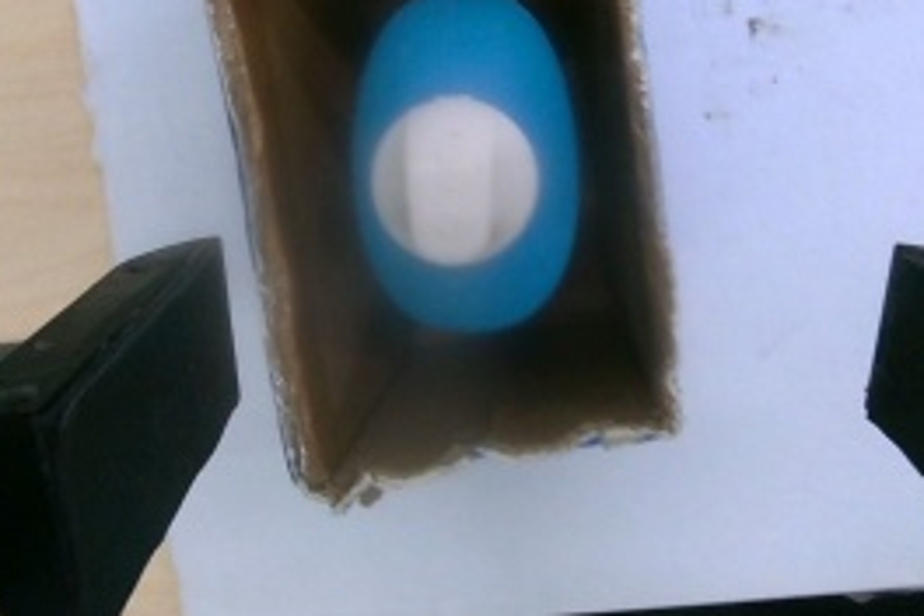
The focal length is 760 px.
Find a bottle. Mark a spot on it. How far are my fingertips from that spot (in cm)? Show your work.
Where the fingertips would meet: at (537, 275), depth ≈ 11.4 cm
Bottle: at (467, 162), depth ≈ 14.1 cm
Forward = object depth − fingertip depth = 14.1 − 11.4 = 2.7 cm
Right of the fingertips ≈ -1.1 cm
Down from the fingertips ≈ -1.9 cm
Total distance = √(forward² + right² + down²) = √(2.7² + (-1.1)² + (-1.9)²) = 3.5 cm
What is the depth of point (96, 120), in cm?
36.1
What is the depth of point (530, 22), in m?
0.182
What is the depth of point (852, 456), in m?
0.339
